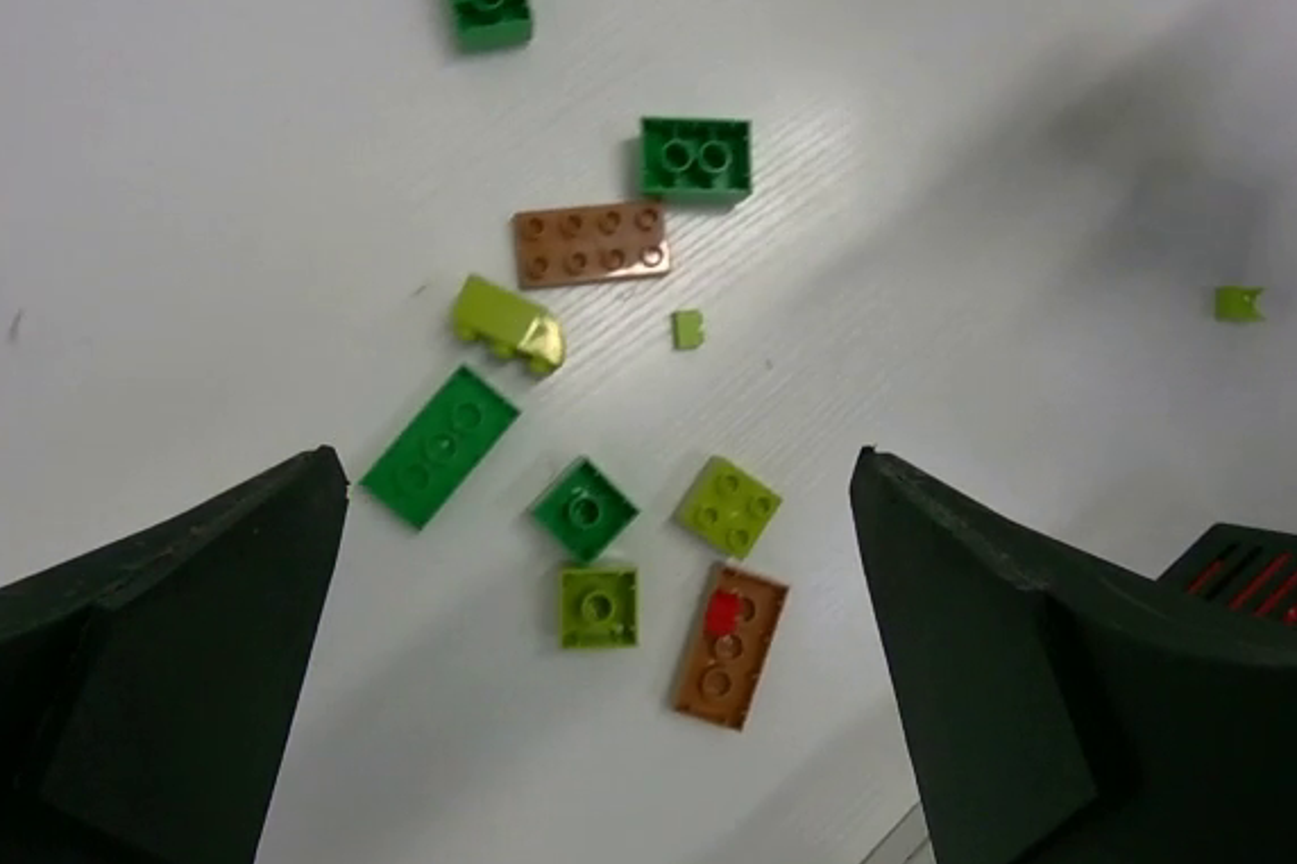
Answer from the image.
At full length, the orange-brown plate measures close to six centimetres.
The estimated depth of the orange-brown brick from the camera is thirty-seven centimetres.
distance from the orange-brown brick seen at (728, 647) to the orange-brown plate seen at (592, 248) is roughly eighteen centimetres
